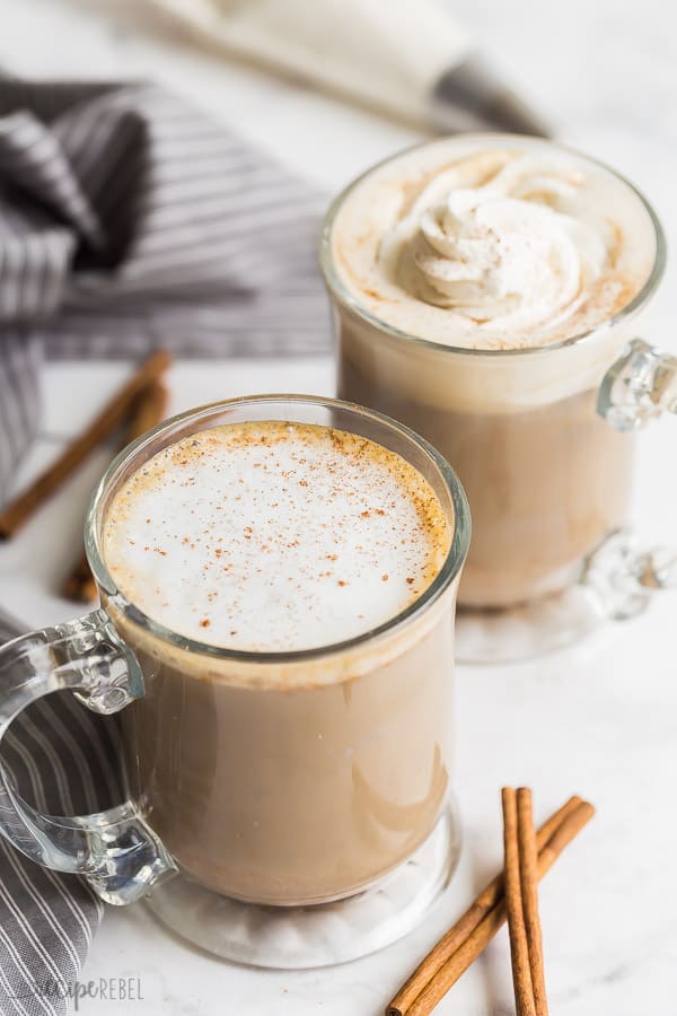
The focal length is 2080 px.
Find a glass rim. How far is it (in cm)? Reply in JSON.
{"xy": [288, 655], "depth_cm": 38.9}
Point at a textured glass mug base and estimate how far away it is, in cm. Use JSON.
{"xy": [316, 920], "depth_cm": 45.3}
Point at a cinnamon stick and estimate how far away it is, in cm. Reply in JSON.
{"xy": [133, 430], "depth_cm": 57.2}
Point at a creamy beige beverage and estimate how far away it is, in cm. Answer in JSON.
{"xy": [284, 716], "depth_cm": 40.2}
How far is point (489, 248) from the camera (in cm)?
47.0
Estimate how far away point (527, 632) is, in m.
0.524
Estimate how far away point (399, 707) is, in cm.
41.5
